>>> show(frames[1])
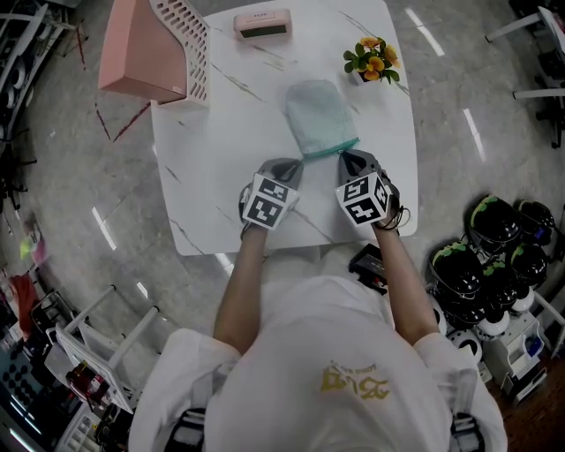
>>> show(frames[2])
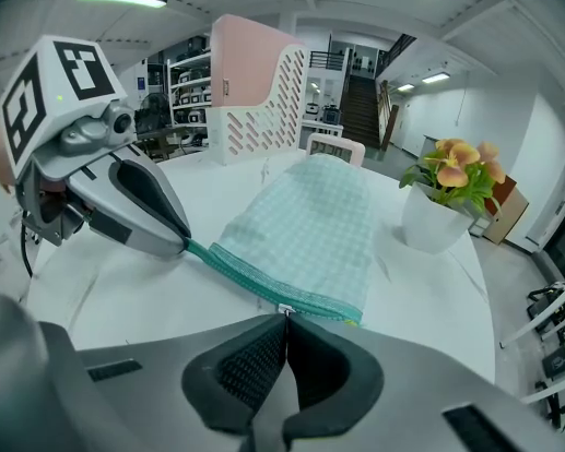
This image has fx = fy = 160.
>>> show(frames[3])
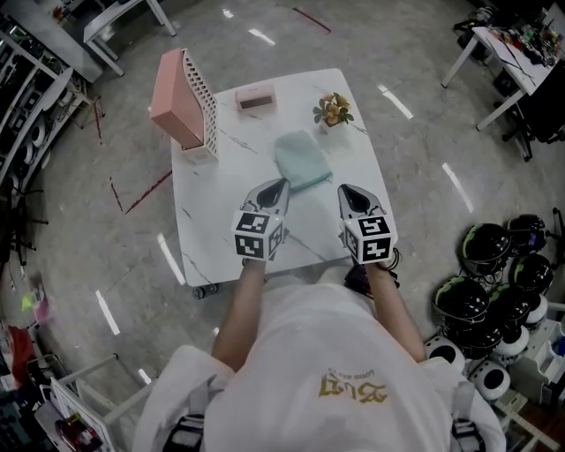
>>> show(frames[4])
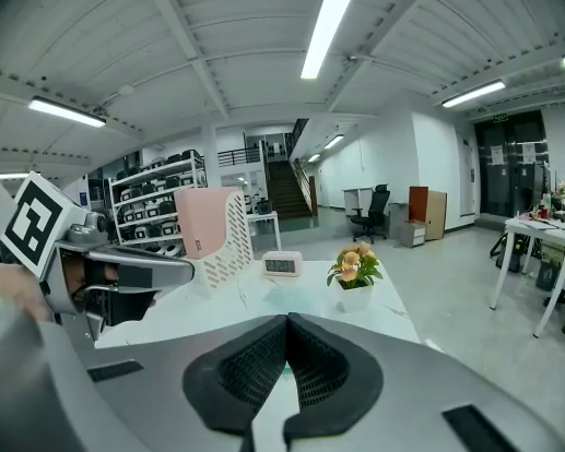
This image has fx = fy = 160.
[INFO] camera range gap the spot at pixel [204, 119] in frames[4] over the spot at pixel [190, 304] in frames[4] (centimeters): 232.6
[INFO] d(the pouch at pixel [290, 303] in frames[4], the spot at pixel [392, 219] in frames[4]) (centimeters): 312.6
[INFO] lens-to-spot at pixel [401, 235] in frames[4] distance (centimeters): 241.1
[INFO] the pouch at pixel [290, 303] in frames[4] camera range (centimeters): 31.4
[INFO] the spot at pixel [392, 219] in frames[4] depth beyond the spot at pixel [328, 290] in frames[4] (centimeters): 228.2
